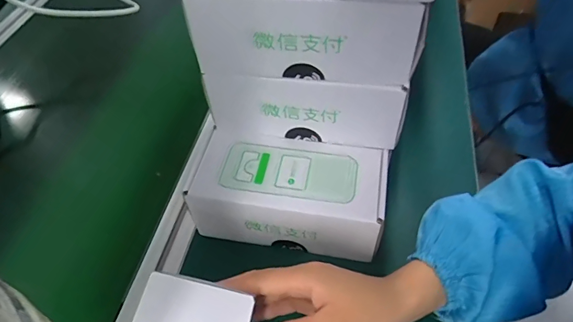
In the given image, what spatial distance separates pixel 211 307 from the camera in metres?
0.279

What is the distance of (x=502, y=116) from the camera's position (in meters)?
0.798

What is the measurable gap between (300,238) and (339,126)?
0.373 feet

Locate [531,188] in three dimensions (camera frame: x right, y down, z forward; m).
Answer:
(0.217, 0.025, 0.364)

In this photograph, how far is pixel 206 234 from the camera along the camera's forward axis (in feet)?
1.424

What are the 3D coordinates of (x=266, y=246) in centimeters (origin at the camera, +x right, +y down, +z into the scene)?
(-2.1, 9.0, 43.0)

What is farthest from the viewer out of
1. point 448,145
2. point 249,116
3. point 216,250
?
point 448,145

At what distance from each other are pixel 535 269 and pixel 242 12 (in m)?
0.318

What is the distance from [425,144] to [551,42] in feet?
1.085

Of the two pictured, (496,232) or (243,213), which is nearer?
(496,232)

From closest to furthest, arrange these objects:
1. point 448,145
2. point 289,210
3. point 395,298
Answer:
point 395,298 → point 289,210 → point 448,145

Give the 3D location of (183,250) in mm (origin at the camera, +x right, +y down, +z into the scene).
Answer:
(-108, 94, 431)

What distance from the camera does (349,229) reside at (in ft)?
1.203

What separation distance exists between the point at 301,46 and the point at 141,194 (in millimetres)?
542

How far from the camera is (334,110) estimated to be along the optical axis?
0.377 m

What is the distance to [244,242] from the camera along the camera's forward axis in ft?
1.420

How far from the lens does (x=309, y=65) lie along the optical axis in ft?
1.131

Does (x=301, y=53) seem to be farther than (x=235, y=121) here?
No

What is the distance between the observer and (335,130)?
39.4cm

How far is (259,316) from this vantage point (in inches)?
14.03

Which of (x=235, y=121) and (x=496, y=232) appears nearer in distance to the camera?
(x=496, y=232)

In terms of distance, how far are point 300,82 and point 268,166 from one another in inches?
3.43

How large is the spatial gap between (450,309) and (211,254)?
0.247 meters
